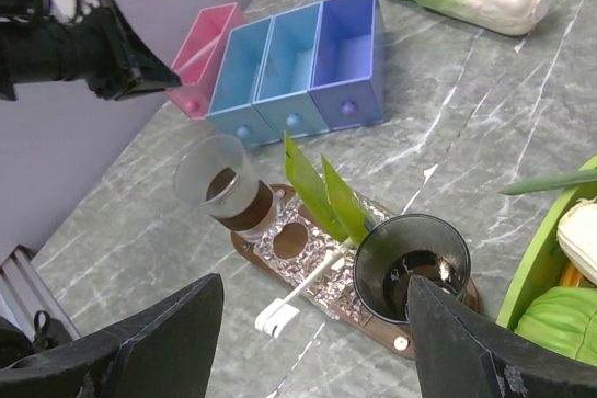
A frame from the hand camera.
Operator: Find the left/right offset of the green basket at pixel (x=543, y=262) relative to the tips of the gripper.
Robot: 17.3 cm right.
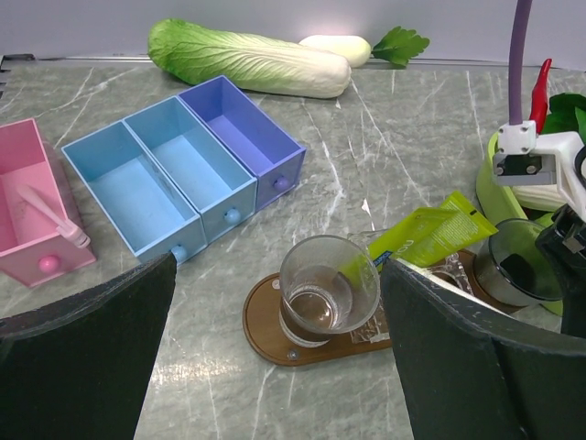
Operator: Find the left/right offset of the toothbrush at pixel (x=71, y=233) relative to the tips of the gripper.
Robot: 19.9 cm left.
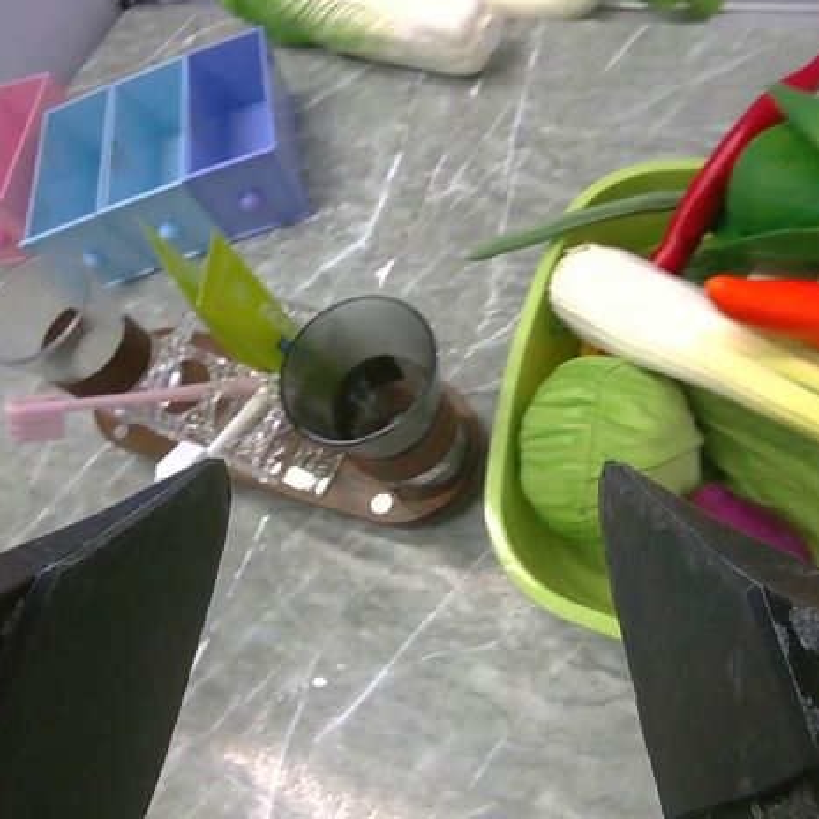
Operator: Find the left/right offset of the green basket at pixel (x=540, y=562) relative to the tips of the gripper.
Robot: 6.0 cm right.
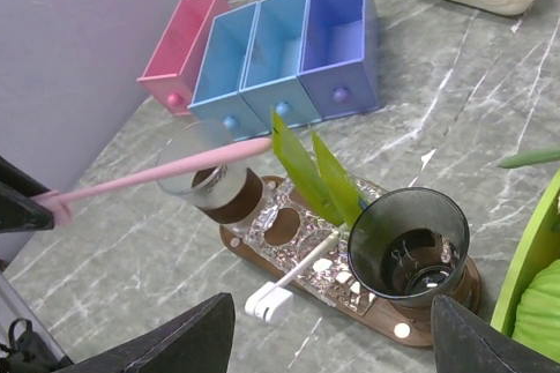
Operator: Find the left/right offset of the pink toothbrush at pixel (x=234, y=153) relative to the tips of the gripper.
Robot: 7.7 cm left.
